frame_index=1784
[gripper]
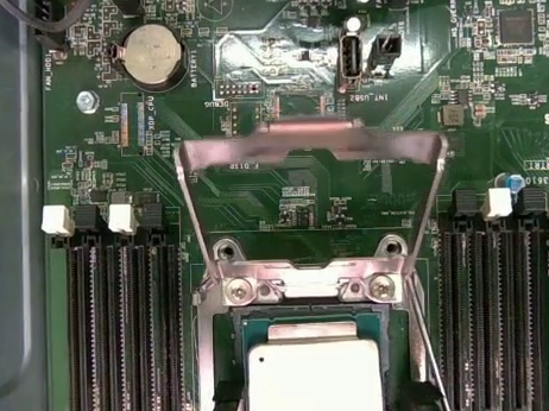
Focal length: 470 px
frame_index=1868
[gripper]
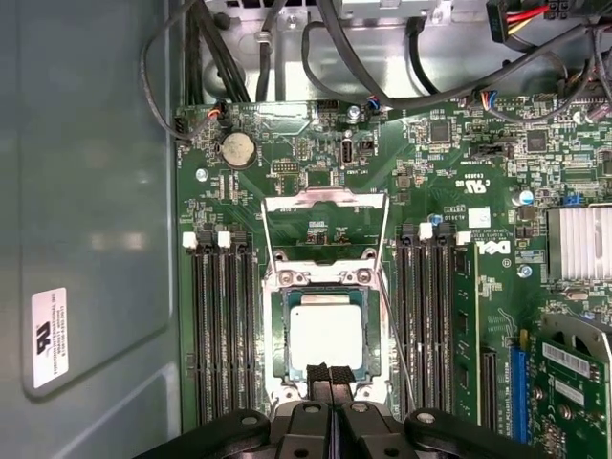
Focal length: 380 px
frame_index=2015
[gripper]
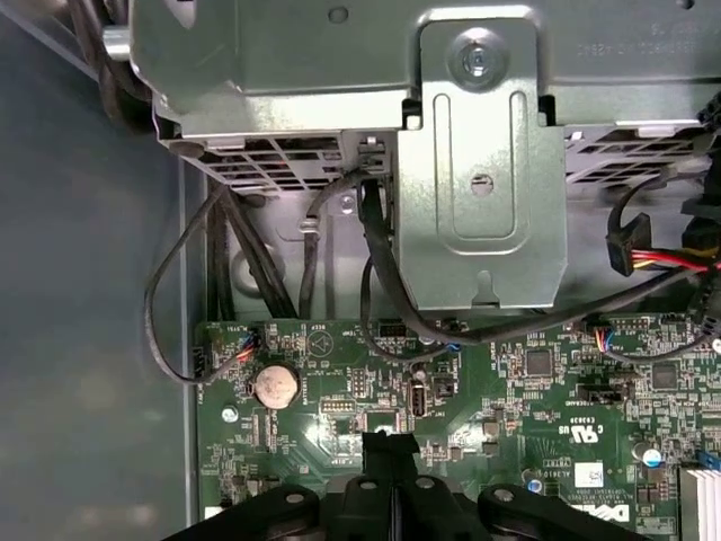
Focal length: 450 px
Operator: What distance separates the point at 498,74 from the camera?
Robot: 5.0 inches
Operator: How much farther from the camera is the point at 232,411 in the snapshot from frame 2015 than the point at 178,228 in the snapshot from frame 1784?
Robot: 2.0 inches
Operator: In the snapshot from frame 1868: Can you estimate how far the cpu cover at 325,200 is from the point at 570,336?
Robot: 5.7 inches
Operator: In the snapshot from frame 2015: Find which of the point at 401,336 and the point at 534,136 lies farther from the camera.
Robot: the point at 401,336
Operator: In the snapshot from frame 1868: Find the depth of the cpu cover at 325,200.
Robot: 9.1 inches
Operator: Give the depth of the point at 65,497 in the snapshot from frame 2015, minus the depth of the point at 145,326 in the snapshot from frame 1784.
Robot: -1.2 inches
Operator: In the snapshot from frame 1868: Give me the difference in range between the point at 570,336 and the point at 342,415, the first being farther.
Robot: 2.8 inches
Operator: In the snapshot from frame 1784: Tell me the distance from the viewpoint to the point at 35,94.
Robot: 6.4 inches
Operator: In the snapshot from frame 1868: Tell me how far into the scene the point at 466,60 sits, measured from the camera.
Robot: 9.6 inches
